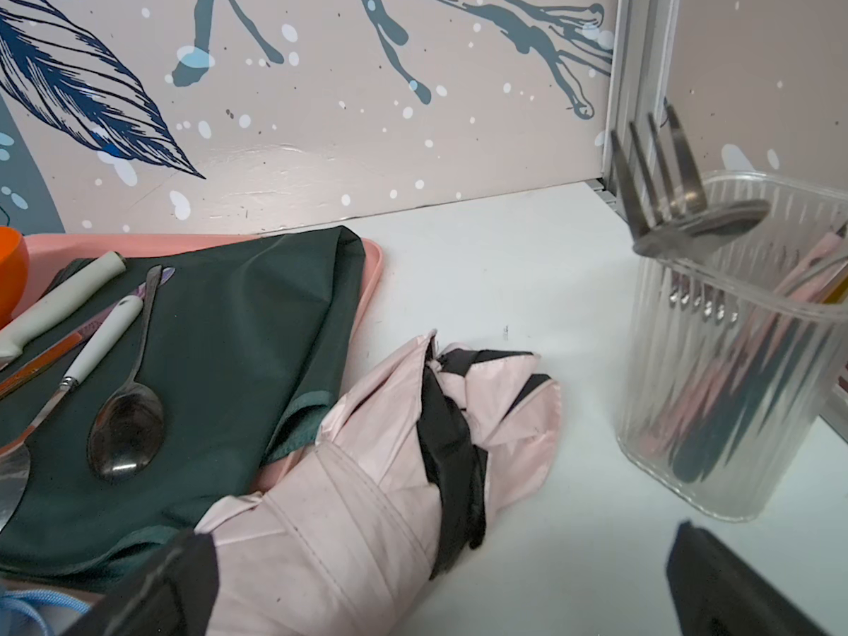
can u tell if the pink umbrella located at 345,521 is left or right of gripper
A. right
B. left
B
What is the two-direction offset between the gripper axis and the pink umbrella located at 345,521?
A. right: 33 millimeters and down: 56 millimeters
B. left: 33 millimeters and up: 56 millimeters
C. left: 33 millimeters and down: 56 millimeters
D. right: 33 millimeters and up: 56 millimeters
C
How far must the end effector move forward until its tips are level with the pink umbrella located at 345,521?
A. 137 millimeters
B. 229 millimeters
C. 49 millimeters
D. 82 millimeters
C
